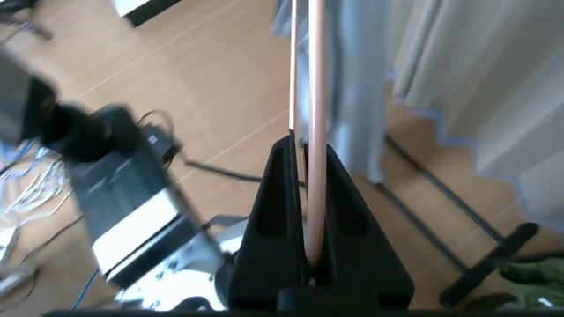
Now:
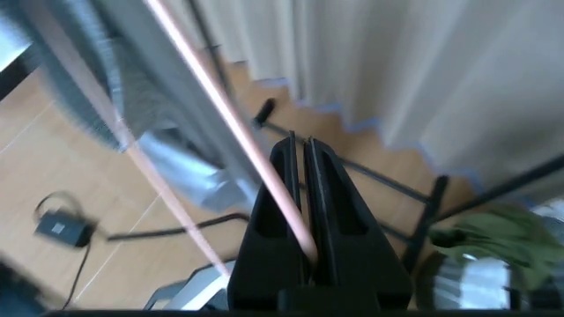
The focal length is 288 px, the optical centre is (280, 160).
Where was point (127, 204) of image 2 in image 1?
[211, 140]
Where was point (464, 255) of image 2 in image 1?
[539, 299]
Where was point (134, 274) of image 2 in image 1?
[198, 199]
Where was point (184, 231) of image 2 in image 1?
[253, 180]
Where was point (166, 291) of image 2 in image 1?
[224, 220]
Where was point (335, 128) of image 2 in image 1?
[427, 135]
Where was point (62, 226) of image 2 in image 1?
[155, 139]
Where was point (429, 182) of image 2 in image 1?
[513, 224]
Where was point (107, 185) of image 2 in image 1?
[200, 118]
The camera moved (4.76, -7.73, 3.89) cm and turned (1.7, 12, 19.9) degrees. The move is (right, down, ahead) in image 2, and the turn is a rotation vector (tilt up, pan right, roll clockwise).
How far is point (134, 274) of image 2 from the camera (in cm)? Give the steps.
In image 1: (198, 199)
Lens distortion: small
Without the rotation = (198, 199) rotated by (-1.7, -12, -19.9) degrees = (150, 250)
Shift in y = 250 - 274 = -24 px
Pixels from centre = 250 - 160 = 90 px
Depth = (focal length · move down - pixels from centre · move ahead) / shift = (288 · (-7.73) - 90 · 3.89) / (-24) = (-2226.24 - 350.1) / (-24) = -2576.34 / (-24) = 107.3 cm
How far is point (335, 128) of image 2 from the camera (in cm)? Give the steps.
In image 1: (427, 135)
Lens distortion: small
Without the rotation = (427, 135) rotated by (-1.7, -12, -19.9) degrees = (344, 110)
Shift in y = 110 - 128 = -18 px
Pixels from centre = 110 - 160 = -50 px
Depth = (focal length · move down - pixels from centre · move ahead) / shift = (288 · (-7.73) - (-50) · 3.89) / (-18) = (-2226.24 - (-194.5)) / (-18) = -2031.74 / (-18) = 112.9 cm
